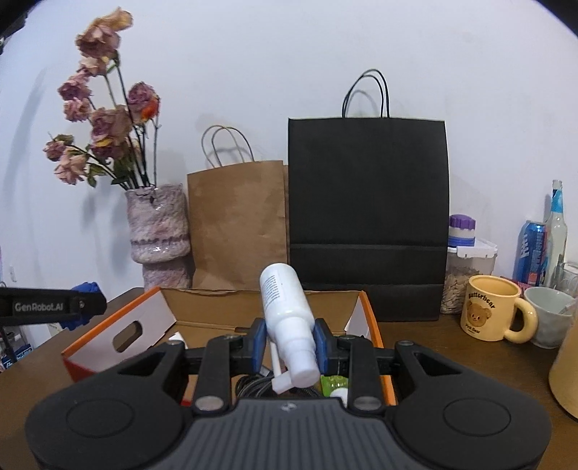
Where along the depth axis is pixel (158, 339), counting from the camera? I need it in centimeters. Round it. Approximately 37 cm.
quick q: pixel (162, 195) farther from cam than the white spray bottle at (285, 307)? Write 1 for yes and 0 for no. 1
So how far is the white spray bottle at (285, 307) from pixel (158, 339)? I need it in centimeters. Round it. Somewhere around 32 cm.
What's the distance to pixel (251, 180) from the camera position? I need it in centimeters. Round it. The camera is 46 cm from pixel (251, 180).
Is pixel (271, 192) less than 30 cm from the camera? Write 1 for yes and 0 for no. 0
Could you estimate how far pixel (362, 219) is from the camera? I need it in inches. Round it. It's roughly 15 in from the lens.
